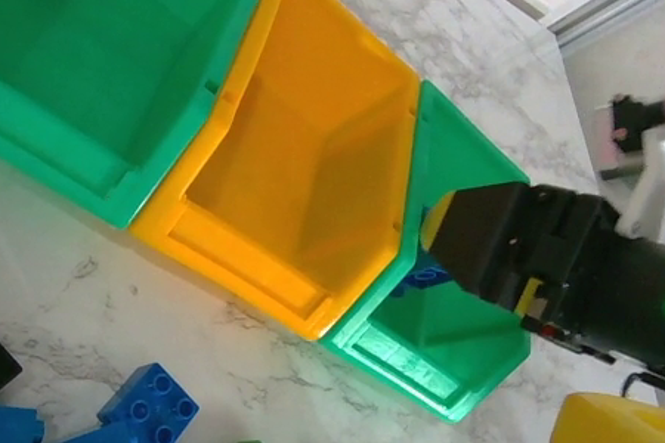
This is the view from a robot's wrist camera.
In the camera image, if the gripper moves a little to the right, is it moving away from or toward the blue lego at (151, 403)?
away from
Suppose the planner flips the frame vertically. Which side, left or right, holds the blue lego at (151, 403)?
left
